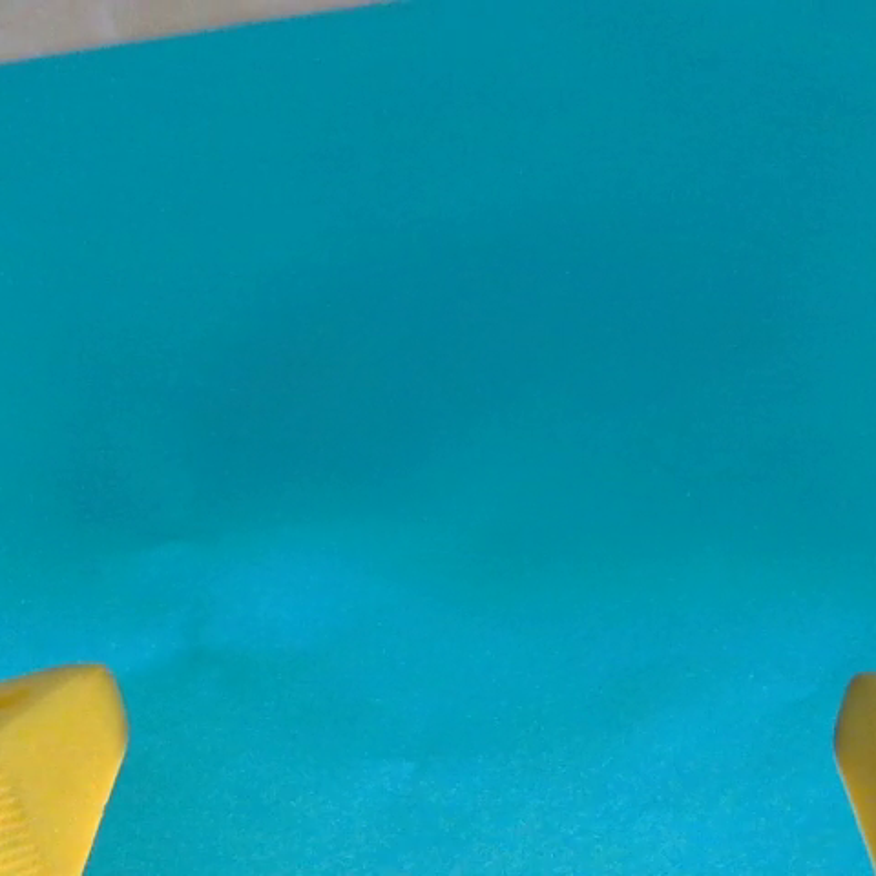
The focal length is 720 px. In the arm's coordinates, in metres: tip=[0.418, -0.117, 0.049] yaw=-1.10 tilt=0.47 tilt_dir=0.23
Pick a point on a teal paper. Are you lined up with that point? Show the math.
Teal paper: pixel (488, 400)
Where the gripper would land: (455, 634)
Offset right in the picture ≈ 0.006 m
Offset up in the picture ≈ 0.042 m
Picture right, in the arm's axes = (cos(yaw), sin(yaw)) = (cos(-1.10), sin(-1.10)) = (0.454, -0.891)
Picture up, in the arm's axes = (-sin(yaw), cos(yaw)) = (0.891, 0.454)
Move = offset right × picture right + offset up × picture up = 0.006 × (0.454, -0.891) + 0.042 × (0.891, 0.454) = (0.040, 0.014) m
New position = tip + move = (0.418, -0.117) + (0.040, 0.014) = (0.458, -0.103) m
Length of the move = √(0.040² + 0.014²) = 0.042 m
Lined up (within 0.02 m)? 0.042 ≥ 0.02, so no
